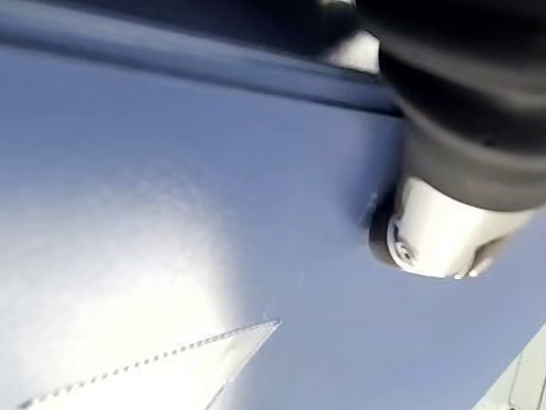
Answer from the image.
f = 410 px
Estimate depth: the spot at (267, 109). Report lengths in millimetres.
70 mm

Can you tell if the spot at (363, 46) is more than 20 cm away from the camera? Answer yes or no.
No

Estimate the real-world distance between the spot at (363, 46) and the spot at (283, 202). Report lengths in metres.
0.036 m

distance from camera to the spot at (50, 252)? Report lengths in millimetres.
72 mm

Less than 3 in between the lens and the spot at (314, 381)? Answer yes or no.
No

